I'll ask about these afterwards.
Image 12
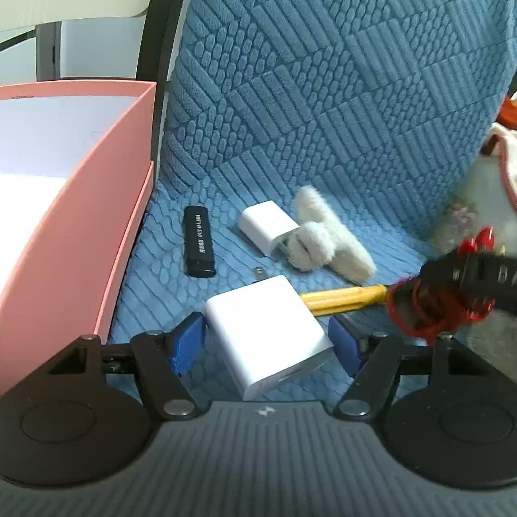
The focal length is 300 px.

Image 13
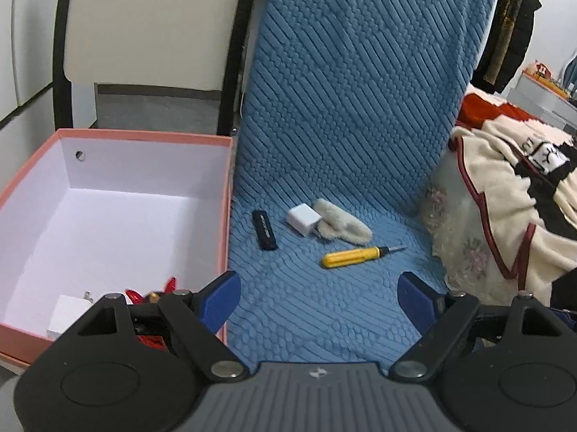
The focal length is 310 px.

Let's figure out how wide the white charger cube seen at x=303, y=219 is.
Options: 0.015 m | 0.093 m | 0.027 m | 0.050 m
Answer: 0.050 m
